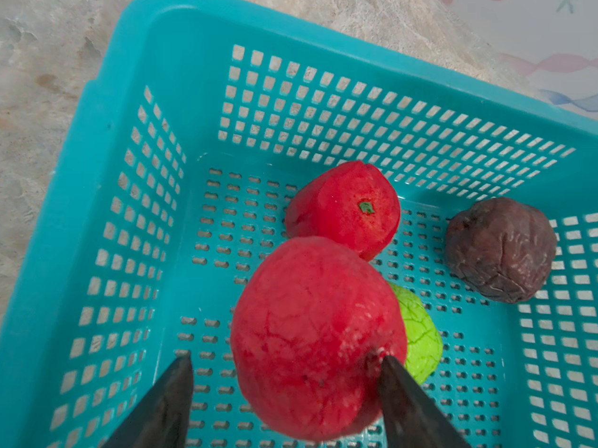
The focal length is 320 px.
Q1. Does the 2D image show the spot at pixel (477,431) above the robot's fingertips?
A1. no

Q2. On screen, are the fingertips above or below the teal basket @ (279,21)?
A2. below

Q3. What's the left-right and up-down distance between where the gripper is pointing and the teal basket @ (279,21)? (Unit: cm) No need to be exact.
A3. left: 0 cm, up: 9 cm

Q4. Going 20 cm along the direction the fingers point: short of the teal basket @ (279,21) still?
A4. no

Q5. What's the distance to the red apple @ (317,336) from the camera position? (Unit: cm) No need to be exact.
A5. 9 cm

